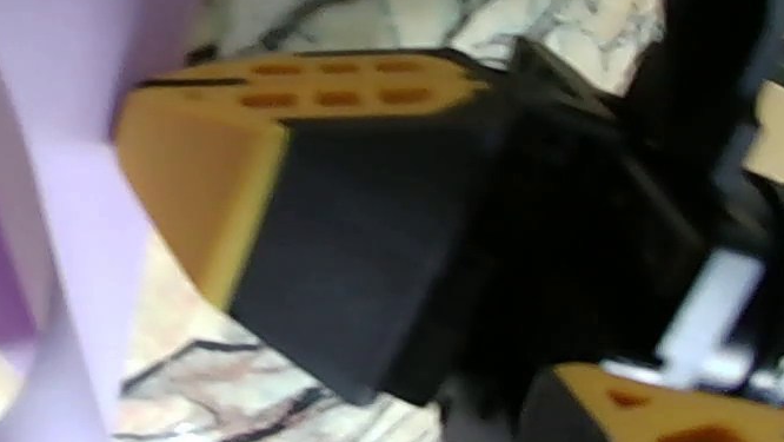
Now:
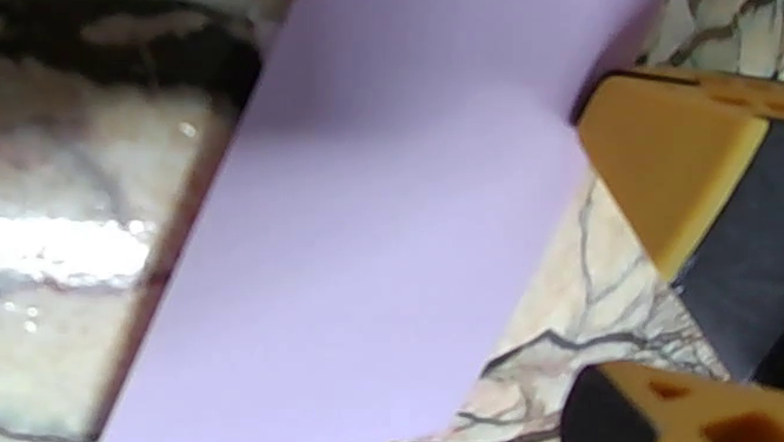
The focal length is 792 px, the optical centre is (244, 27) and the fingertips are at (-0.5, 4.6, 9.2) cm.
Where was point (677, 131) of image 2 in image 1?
[195, 149]
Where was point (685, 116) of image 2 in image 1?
[201, 130]
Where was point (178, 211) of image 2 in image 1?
out of view
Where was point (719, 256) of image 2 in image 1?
[276, 280]
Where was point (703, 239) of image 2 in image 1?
[245, 266]
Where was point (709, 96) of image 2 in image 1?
[241, 98]
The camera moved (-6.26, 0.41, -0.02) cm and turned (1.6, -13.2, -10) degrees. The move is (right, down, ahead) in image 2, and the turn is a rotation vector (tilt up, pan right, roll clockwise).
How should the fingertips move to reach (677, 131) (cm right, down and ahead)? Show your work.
Same point in image 1: (195, 149)
Lens distortion: too large to triangulate
Depth by eye ≈ 12.9 cm
Right of the camera ≈ 8.1 cm
Down from the camera ≈ 1.9 cm
From the fingertips = (right, down, depth) − fingertips = (8.1, 1.9, 12.9) − (-0.5, 4.6, 9.2) = (8.6, -2.7, 3.7) cm
Between the fingers? no
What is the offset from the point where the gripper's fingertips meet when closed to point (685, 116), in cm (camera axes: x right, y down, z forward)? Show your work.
Same point in image 1: (201, 130)
Lens distortion: too large to triangulate
Depth by eye ≈ 12.9 cm
Right of the camera ≈ 8.3 cm
Down from the camera ≈ 1.7 cm
From the fingertips = (right, down, depth) − fingertips = (8.3, 1.7, 12.9) − (-0.5, 4.6, 9.2) = (8.8, -2.9, 3.7) cm
Between the fingers? no
